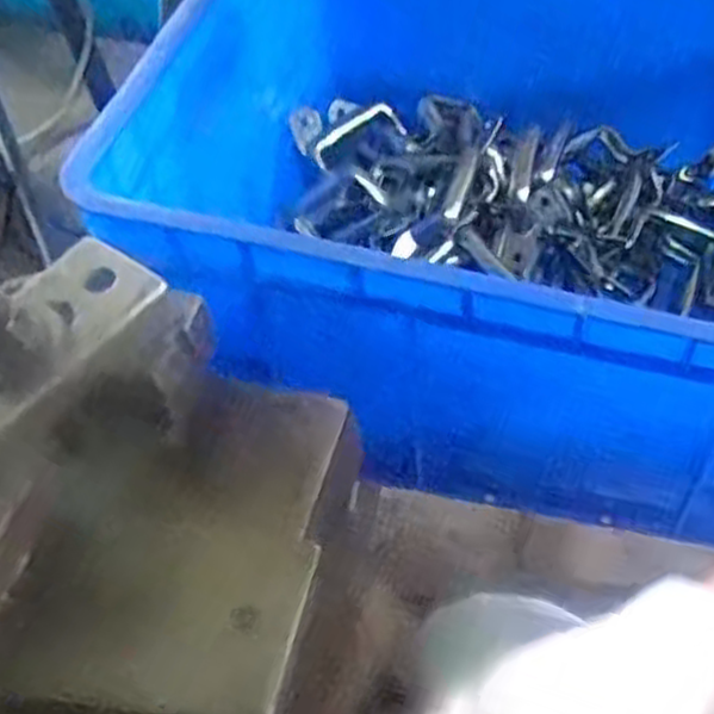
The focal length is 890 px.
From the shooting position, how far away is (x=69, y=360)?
1.293 feet

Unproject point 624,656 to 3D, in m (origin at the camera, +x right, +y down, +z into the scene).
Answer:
(0.074, 0.084, 0.234)

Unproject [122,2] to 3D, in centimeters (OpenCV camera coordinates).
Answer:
(-41.3, -65.4, 188.3)

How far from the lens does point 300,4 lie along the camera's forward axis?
2.293 feet

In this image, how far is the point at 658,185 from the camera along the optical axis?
2.296 ft

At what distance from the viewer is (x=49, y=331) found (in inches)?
15.50

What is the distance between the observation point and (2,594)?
1.226 ft

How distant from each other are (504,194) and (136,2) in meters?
1.449

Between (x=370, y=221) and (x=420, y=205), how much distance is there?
0.127 feet

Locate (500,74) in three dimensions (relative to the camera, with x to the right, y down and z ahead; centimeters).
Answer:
(12.0, -22.5, 73.3)

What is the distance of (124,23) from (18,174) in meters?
0.649

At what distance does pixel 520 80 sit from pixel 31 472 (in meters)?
0.501

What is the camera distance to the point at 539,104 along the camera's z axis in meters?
0.729

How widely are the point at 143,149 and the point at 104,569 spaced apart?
0.794 ft

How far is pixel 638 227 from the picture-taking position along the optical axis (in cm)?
66.1

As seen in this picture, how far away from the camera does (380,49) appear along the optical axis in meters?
0.746

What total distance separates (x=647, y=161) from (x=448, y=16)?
190 mm

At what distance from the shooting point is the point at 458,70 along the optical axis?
0.742 m
